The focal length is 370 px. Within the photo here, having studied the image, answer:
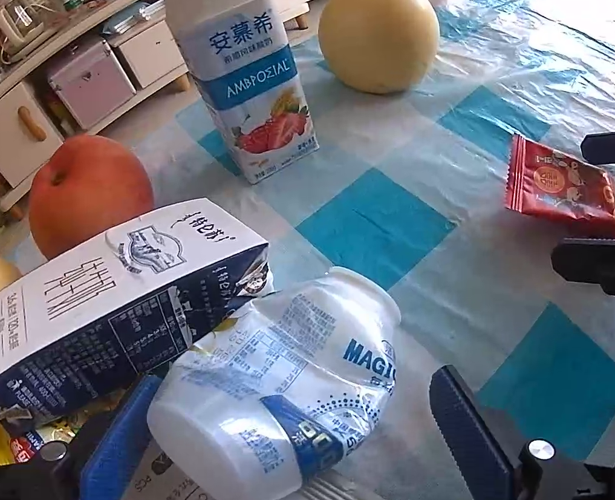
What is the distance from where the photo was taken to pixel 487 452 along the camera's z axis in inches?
2.77

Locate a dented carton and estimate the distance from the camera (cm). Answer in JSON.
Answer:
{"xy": [102, 314], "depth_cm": 10.6}

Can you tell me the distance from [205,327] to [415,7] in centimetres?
21.2

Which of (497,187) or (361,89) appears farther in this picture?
(361,89)

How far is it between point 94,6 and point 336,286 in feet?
4.264

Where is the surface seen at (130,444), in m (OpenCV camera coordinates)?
(-0.047, 0.051, 0.080)

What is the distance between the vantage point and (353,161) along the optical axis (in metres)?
0.202

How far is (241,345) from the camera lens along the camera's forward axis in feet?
0.369

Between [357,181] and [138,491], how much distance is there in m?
0.172

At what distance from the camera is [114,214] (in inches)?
6.63

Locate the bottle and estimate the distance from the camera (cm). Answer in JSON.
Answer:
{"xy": [277, 399], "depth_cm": 9.2}

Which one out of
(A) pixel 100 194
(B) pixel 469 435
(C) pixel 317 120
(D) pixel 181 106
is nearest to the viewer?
(B) pixel 469 435

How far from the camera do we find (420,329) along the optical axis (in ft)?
0.470

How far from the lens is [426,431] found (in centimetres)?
12.0

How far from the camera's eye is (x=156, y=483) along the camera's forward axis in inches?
3.62

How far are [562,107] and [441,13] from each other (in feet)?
0.573

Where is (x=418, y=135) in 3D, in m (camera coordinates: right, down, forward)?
(0.065, -0.067, 0.204)

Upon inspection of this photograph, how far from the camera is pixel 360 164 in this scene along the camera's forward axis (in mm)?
200

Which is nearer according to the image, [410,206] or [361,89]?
[410,206]
